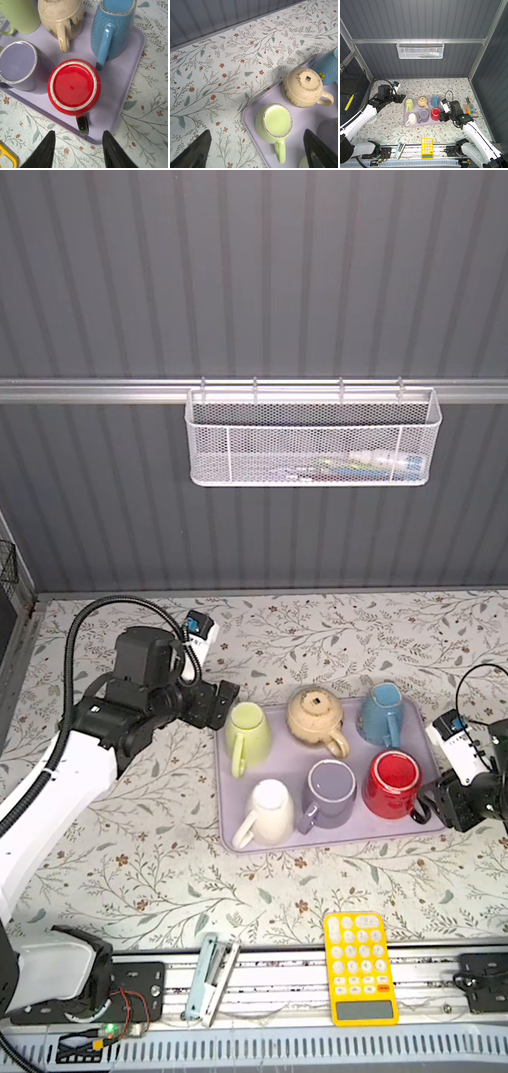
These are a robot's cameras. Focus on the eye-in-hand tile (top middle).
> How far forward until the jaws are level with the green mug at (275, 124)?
around 0.074m
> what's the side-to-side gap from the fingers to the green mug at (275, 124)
right by 0.036m
